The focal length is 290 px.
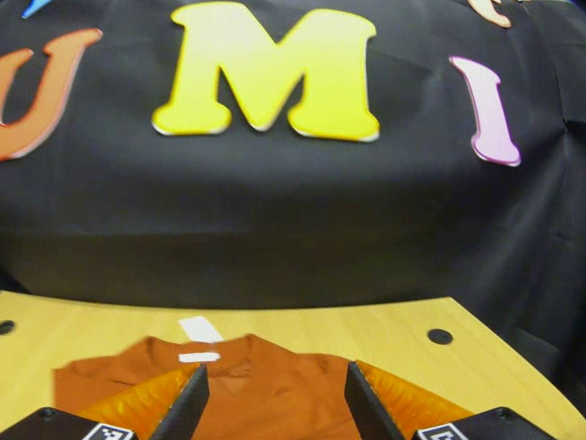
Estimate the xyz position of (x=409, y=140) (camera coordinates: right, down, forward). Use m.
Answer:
(0.194, -0.156, 0.437)

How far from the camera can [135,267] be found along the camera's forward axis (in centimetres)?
44.2

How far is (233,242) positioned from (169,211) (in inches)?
4.58

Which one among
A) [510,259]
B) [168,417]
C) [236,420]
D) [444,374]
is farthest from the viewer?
[510,259]

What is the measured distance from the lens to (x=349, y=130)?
423 millimetres

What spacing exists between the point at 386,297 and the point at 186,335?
1.335 ft

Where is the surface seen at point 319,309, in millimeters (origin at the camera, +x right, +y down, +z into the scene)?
(54, 198, 533)

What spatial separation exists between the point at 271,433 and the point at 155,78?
55.9cm

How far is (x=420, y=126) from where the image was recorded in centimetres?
43.7

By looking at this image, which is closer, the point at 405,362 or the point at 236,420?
the point at 236,420

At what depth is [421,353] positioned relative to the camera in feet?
1.357

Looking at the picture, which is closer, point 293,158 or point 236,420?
point 236,420

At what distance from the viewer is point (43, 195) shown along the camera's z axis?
356 millimetres

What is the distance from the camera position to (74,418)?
0.169 feet

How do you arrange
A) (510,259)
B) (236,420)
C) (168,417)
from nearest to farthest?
(168,417)
(236,420)
(510,259)

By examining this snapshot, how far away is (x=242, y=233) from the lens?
44.9 cm

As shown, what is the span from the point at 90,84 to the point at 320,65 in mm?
373

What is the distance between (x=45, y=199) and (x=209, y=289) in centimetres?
36.3

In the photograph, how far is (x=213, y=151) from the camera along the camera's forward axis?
1.317ft

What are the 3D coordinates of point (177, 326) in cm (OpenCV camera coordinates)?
(-21.1, 21.6, 45.7)

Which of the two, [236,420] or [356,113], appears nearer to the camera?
[236,420]

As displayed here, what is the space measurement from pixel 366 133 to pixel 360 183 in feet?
0.299

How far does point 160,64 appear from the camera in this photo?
349 mm
